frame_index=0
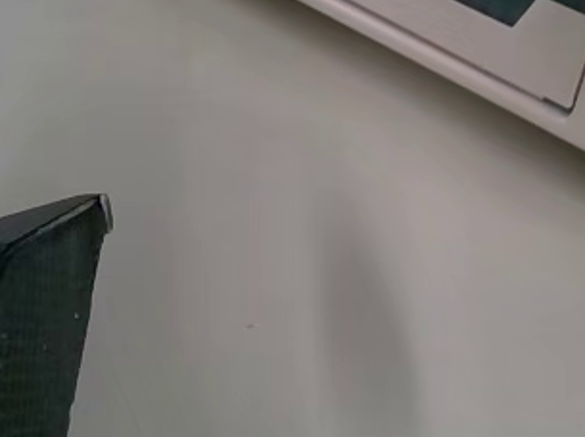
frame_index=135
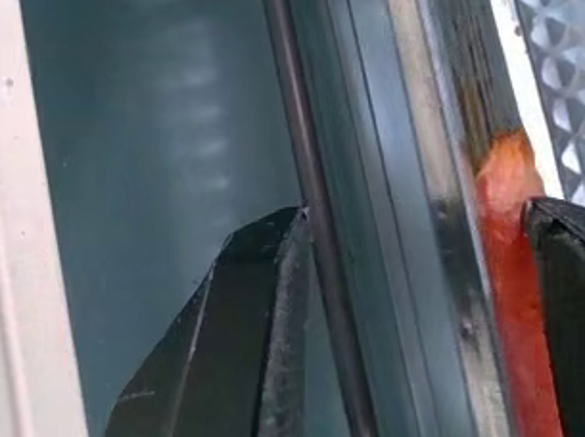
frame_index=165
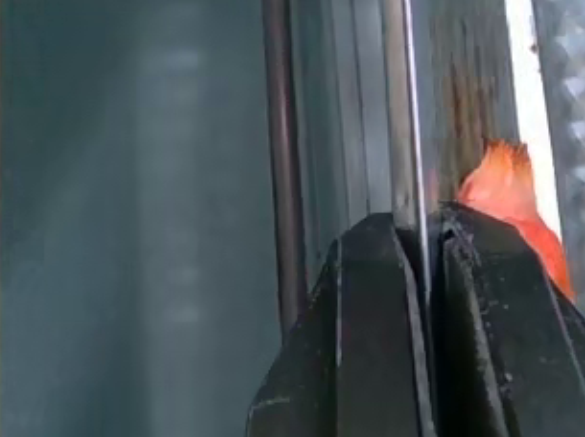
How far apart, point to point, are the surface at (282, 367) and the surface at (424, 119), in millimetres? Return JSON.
{"estimate_mm": 35}
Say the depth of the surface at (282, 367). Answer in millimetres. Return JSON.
{"estimate_mm": 69}
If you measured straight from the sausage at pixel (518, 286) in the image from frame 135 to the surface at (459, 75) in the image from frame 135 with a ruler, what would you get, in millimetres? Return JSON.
{"estimate_mm": 31}
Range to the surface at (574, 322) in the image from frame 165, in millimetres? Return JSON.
{"estimate_mm": 69}
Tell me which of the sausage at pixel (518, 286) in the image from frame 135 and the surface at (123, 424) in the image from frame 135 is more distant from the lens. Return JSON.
{"estimate": "sausage at pixel (518, 286) in the image from frame 135"}
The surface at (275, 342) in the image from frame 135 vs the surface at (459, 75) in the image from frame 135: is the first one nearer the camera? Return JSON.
{"estimate": true}
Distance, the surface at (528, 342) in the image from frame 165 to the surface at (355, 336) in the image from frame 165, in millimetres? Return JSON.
{"estimate_mm": 15}
